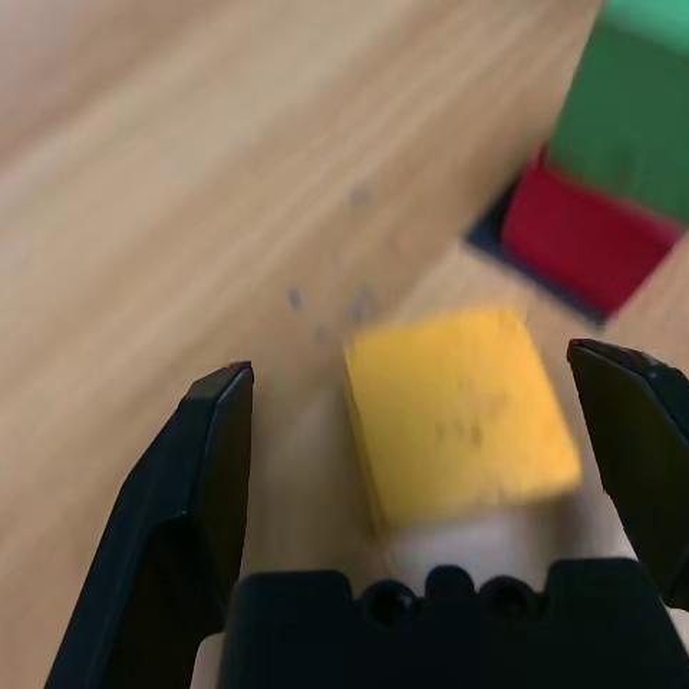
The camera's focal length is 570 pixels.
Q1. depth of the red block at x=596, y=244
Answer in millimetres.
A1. 146 mm

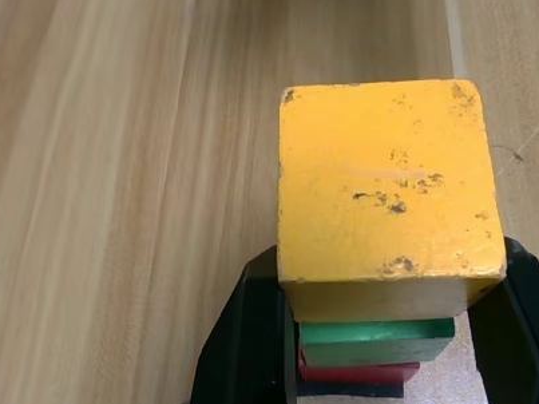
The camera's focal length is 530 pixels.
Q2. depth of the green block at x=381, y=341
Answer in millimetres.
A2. 121 mm

